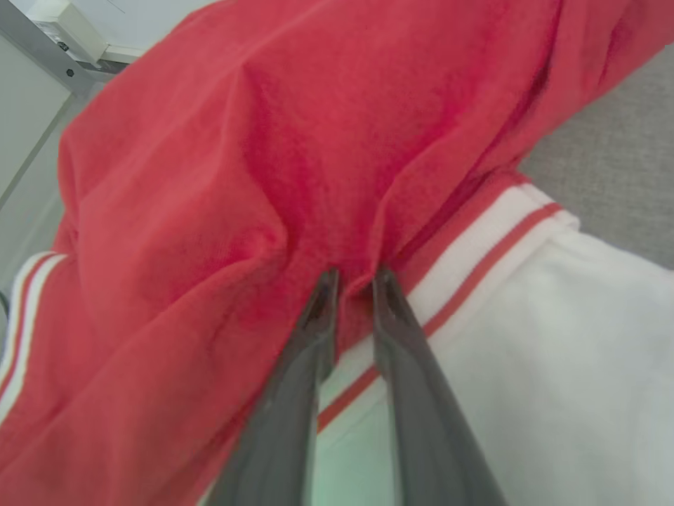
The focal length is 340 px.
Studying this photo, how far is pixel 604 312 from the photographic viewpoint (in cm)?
7.6

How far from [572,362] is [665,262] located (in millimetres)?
37

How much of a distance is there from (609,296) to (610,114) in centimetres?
5.5

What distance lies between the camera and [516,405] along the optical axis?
0.08 meters

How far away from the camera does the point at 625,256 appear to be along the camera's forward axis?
7.9 cm

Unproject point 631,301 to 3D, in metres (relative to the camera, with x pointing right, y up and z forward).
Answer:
(0.070, -0.011, 0.076)

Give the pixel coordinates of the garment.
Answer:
(238, 162)

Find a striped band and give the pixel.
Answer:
(498, 231)

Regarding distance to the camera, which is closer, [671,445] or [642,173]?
[671,445]

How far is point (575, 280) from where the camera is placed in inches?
3.16

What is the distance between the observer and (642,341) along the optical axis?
0.07 meters

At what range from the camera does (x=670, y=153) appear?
8.8cm

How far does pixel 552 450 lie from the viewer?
71mm

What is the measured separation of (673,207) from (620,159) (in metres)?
0.02

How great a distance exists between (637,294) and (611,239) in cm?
1.6

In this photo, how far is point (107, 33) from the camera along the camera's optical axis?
0.53 meters

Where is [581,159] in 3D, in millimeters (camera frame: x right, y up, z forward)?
(68, 26, 92)
